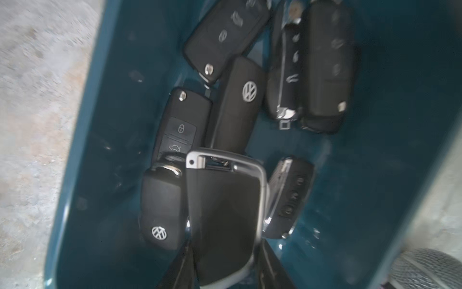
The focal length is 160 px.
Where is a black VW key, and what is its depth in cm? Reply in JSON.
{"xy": [185, 117], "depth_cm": 11.8}
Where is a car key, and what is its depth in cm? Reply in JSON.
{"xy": [230, 27], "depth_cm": 11.0}
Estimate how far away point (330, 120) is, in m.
0.124
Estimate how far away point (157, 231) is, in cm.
12.0
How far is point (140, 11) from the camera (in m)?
0.073
